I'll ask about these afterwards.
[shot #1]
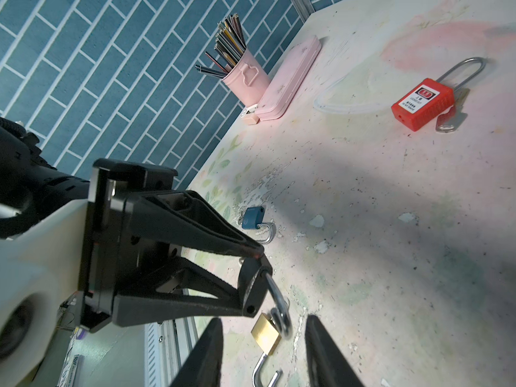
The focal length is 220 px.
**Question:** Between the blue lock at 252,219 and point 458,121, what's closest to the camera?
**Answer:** point 458,121

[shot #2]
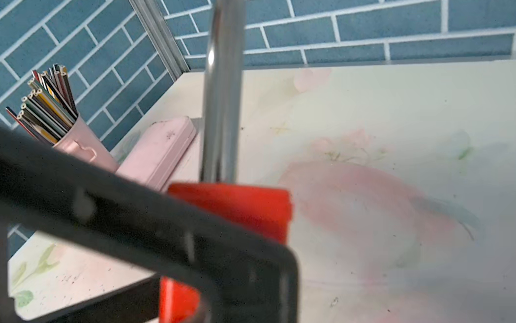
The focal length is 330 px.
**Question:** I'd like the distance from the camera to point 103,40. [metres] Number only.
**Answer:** 0.644

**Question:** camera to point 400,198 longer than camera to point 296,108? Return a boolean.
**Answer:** false

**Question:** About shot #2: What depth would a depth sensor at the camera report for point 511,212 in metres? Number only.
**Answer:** 0.276

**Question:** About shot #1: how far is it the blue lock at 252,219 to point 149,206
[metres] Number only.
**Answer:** 0.249

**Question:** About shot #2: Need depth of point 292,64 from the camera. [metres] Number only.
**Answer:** 0.598

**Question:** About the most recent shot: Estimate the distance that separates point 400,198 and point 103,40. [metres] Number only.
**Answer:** 0.590

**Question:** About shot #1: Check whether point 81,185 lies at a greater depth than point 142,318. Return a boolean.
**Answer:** true

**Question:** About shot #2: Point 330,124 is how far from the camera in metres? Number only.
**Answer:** 0.422

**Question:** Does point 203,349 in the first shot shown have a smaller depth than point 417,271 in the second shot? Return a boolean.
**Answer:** true

